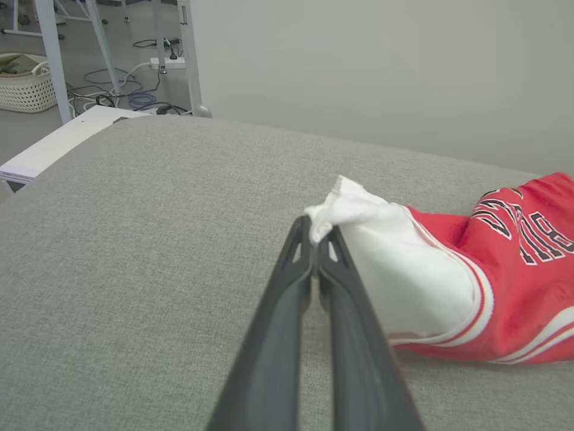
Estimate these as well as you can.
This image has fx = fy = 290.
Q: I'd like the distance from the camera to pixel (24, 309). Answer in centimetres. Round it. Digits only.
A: 22
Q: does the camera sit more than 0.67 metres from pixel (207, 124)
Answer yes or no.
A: No
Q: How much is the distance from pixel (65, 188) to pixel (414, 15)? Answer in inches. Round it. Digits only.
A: 23
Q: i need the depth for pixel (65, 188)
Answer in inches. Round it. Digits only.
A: 13
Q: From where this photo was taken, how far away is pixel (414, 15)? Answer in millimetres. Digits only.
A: 487
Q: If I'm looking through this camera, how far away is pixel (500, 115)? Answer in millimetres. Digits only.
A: 561
